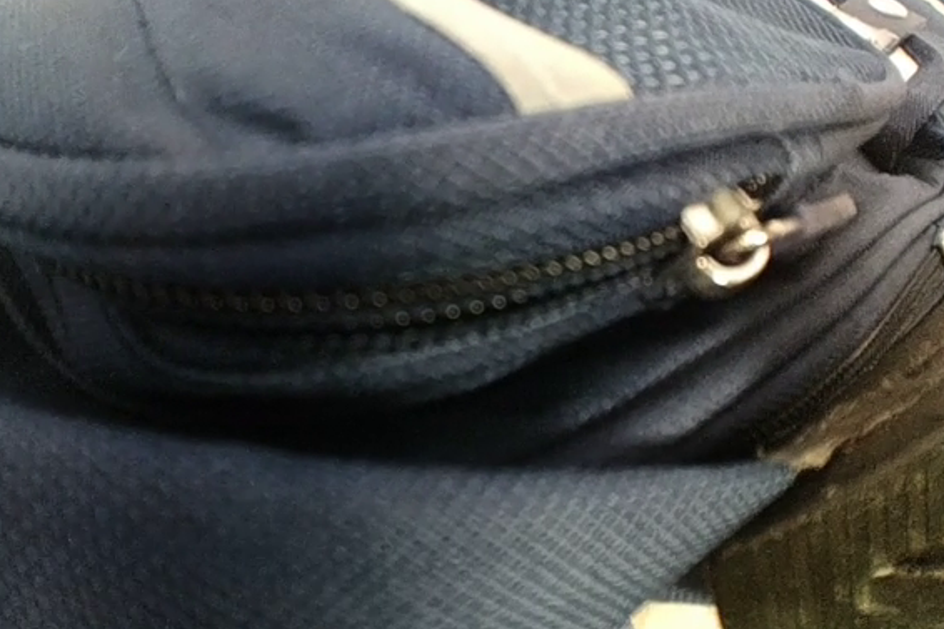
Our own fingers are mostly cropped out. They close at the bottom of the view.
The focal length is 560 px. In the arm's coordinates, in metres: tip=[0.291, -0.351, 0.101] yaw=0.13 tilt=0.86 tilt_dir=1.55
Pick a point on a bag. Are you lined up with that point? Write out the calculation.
Bag: pixel (422, 234)
Where the gripper would land if lowered vertically: (478, 599)
Offset right in the image ~ -0.016 m
Offset up in the image ~ 0.028 m
Image right, in the arm's axes = (cos(yaw), sin(yaw)) = (cos(0.13), sin(0.13)) = (0.992, 0.130)
Image up, in the arm's axes = (-sin(yaw), cos(yaw)) = (-0.130, 0.992)
Move = offset right * image right + offset up * image up = -0.016 * (0.992, 0.130) + 0.028 * (-0.130, 0.992) = (-0.020, 0.026) m
New position = tip + move = (0.291, -0.351) + (-0.020, 0.026) = (0.271, -0.325) m
Length of the move = sqrt((-0.020)**2 + 0.026**2) = 0.033 m
Lined up (within 0.02 m)? 0.033 >= 0.02, so no
